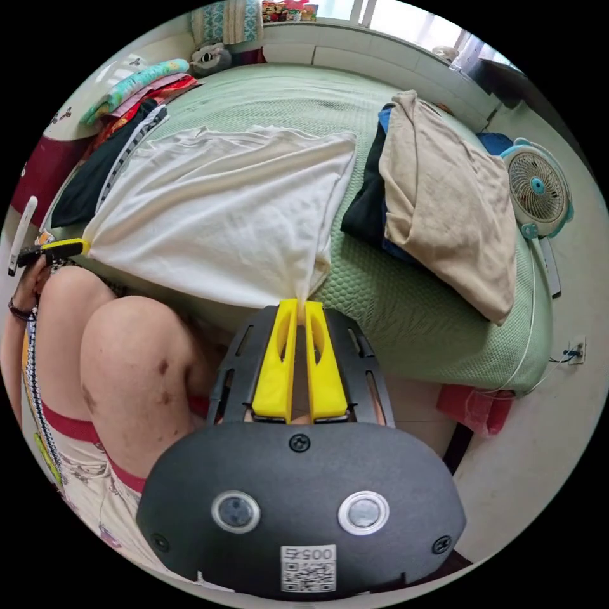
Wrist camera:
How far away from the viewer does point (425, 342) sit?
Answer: approx. 8.7 inches
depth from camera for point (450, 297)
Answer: approx. 8.2 inches
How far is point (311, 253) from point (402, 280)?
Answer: approx. 4.8 inches
